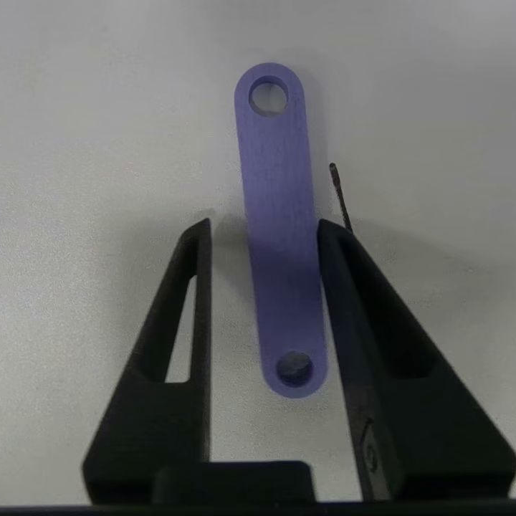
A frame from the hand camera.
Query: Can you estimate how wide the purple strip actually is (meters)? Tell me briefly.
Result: The span of the purple strip from edge to edge is 0.018 m.
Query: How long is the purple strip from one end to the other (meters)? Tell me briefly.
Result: At full length, the purple strip measures close to 0.088 m.
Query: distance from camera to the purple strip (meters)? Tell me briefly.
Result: The distance from the camera to the purple strip is 0.118 m.
